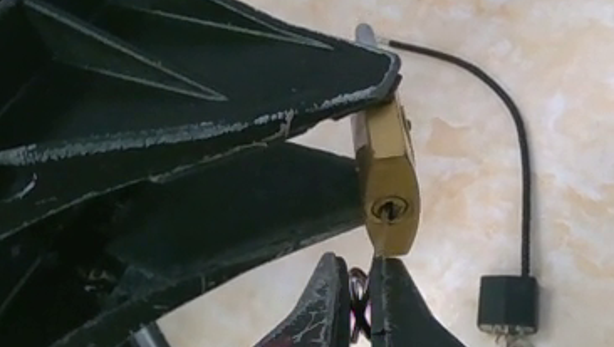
In this picture, how far from the camera is the spot at pixel <535, 67> (cm)? Answer: 49.2
What is the distance between the camera and the spot at pixel <62, 265> (cm)? Answer: 18.7
The spot at pixel <532, 258> is how far from the camera (cm)? Answer: 43.3
